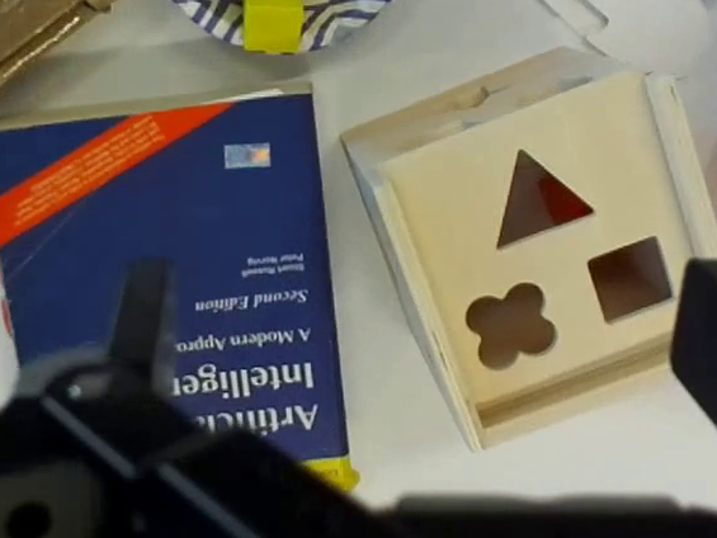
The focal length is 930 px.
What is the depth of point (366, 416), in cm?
59.4
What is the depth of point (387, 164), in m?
0.423
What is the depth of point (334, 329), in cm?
53.6
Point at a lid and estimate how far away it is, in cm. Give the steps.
Pixel: (463, 235)
Opposite edges: (520, 108), (616, 378)
Size in pixels = √((616 - 520)² + (378 - 108)²) = 287 px
Physical size ≈ 14.0 cm
Depth = focal length × physical size / size in pixels = 930 × 14.0 / 287 = 45.4 cm
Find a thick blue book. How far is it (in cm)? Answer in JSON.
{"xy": [177, 235], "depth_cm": 51.9}
